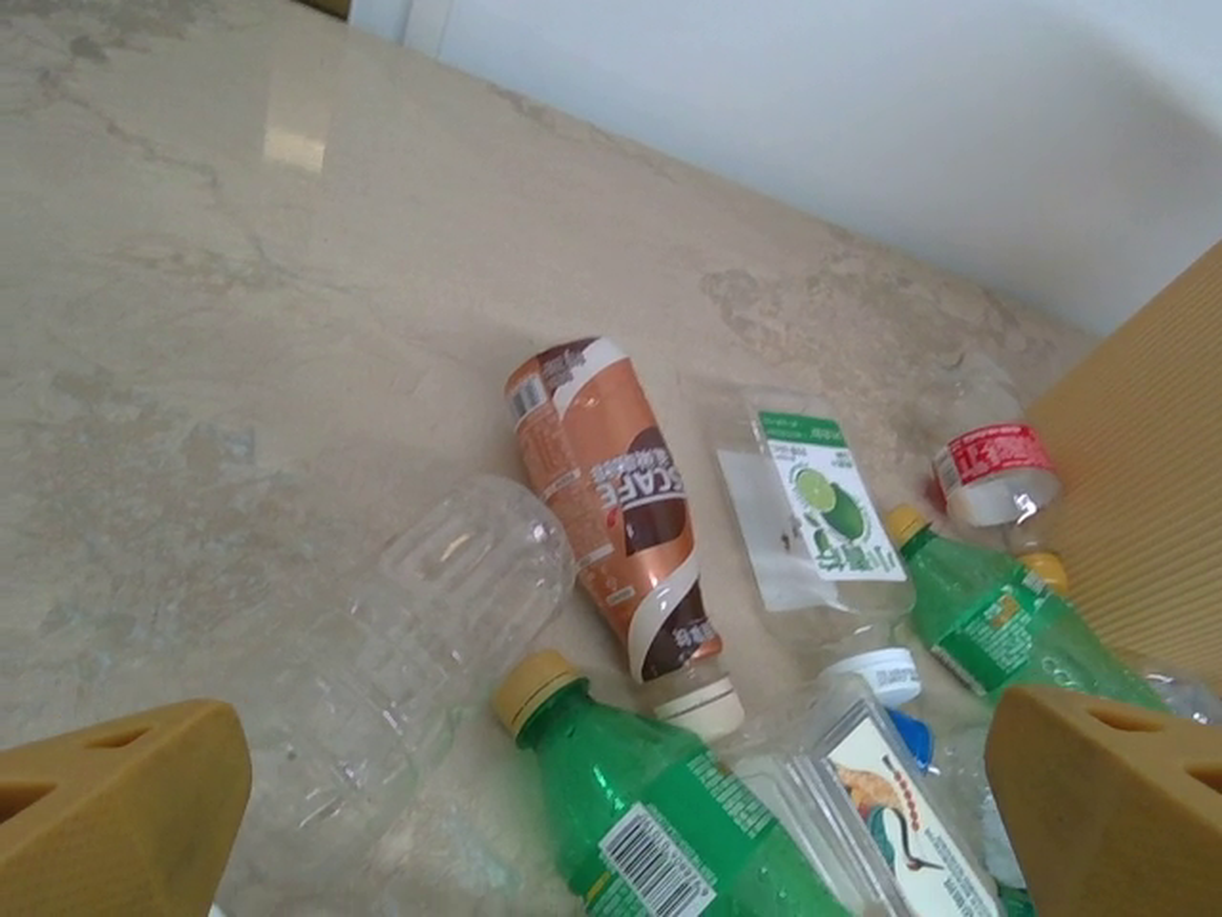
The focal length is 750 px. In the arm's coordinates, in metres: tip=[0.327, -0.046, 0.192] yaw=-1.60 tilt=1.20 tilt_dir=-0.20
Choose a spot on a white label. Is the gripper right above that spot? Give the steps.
White label: pixel (936, 877)
Spot straight below the gripper: below the image
Offset right in the image: about 0.166 m
Offset up in the image: about 0.017 m
Image right, in the arm's axes = (cos(yaw), sin(yaw)) = (cos(-1.60), sin(-1.60)) = (-0.029, -1.000)
Image up, in the arm's axes = (-sin(yaw), cos(yaw)) = (1.000, -0.029)
Move = offset right * image right + offset up * image up = 0.166 * (-0.029, -1.000) + 0.017 * (1.000, -0.029) = (0.012, -0.166) m
Goal = tip + move = (0.327, -0.046) + (0.012, -0.166) = (0.339, -0.212) m
Length of the move = sqrt(0.012^2 + (-0.166)^2) = 0.166 m
Lined up (within 0.02 m)? 0.166 >= 0.02, so no
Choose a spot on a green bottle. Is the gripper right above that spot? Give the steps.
Green bottle: pixel (990, 619)
Spot straight below the gripper: below the image
Offset right in the image: about 0.256 m
Offset up in the image: about 0.136 m
Image right, in the arm's axes = (cos(yaw), sin(yaw)) = (cos(-1.60), sin(-1.60)) = (-0.029, -1.000)
Image up, in the arm's axes = (-sin(yaw), cos(yaw)) = (1.000, -0.029)
Move = offset right * image right + offset up * image up = 0.256 * (-0.029, -1.000) + 0.136 * (1.000, -0.029) = (0.129, -0.260) m
Goal = tip + move = (0.327, -0.046) + (0.129, -0.260) = (0.456, -0.306) m
Length of the move = sqrt(0.129^2 + (-0.260)^2) = 0.290 m
Lined up (within 0.02 m)? 0.290 >= 0.02, so no
